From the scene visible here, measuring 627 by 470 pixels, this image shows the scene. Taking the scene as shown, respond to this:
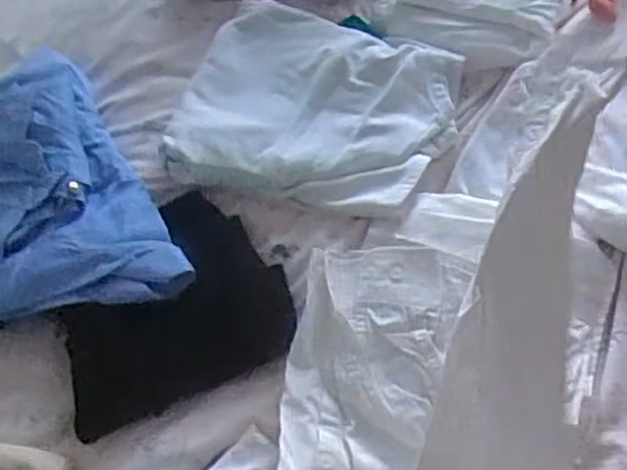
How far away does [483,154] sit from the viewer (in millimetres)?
821

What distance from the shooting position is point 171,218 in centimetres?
81.4

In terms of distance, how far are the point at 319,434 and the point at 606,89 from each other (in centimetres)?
40.1

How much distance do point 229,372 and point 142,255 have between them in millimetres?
152

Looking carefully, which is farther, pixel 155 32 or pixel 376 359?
pixel 155 32

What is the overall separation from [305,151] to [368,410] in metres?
0.30

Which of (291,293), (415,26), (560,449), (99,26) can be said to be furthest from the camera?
(99,26)

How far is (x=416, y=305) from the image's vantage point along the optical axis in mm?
719

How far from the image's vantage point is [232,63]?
0.87 metres

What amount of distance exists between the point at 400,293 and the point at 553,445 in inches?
7.77

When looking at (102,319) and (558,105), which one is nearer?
(558,105)

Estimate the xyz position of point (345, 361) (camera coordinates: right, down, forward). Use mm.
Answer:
(32, 123, 718)

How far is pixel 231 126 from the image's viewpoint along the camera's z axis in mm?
830

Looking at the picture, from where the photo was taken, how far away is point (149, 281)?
2.493 feet

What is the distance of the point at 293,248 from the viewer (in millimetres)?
818

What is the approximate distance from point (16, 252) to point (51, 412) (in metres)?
0.17

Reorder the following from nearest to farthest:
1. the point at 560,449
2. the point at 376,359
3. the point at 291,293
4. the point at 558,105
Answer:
the point at 558,105 < the point at 560,449 < the point at 376,359 < the point at 291,293

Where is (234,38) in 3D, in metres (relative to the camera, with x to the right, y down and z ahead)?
(-0.096, -0.241, 0.883)

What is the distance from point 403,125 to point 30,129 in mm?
424

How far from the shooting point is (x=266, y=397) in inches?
28.87

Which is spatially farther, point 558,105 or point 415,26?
point 415,26

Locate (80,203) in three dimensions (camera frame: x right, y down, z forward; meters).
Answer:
(-0.254, -0.036, 0.809)

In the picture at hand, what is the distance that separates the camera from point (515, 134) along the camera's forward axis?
0.82m
